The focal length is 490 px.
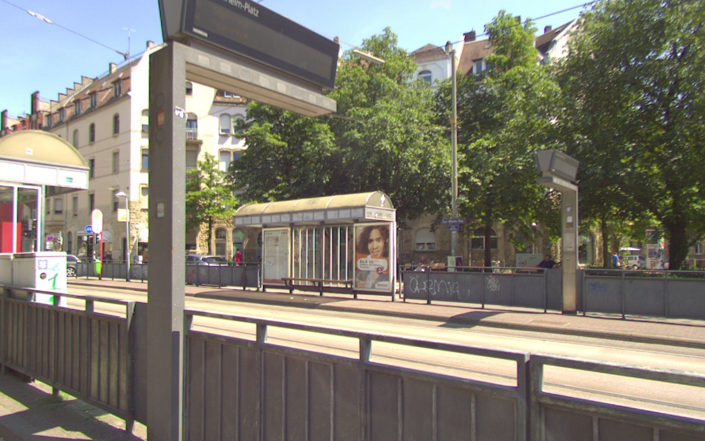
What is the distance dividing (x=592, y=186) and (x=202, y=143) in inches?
1392

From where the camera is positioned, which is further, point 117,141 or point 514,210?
point 117,141

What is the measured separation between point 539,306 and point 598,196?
420 inches

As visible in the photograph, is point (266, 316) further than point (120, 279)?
No

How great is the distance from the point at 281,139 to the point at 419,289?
722 inches

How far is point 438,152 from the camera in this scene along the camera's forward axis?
23.4 m

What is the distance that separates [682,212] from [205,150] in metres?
37.0

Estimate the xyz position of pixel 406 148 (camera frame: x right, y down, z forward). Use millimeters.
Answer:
(2577, -3394, 24481)

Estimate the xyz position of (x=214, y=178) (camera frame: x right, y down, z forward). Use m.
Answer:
(-11.42, -3.41, 40.22)

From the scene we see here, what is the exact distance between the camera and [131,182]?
42434 millimetres

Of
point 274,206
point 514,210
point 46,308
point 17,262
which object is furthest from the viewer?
point 514,210

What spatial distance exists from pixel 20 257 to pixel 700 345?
9421 mm

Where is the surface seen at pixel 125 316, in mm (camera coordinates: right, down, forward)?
(-5410, 2216, 11278)

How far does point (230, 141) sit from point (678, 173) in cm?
3559

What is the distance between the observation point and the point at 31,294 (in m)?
4.69

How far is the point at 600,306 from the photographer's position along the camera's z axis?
10.6 meters

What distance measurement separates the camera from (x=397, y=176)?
23.6m

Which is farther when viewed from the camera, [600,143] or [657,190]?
[657,190]

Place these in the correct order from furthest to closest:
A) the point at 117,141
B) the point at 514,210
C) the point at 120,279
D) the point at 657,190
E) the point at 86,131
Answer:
the point at 86,131, the point at 117,141, the point at 514,210, the point at 120,279, the point at 657,190

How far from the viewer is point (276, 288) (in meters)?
16.2

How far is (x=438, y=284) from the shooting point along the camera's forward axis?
12.7 meters

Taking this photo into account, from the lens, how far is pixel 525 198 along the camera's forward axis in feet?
82.0

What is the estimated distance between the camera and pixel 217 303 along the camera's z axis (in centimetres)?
1439
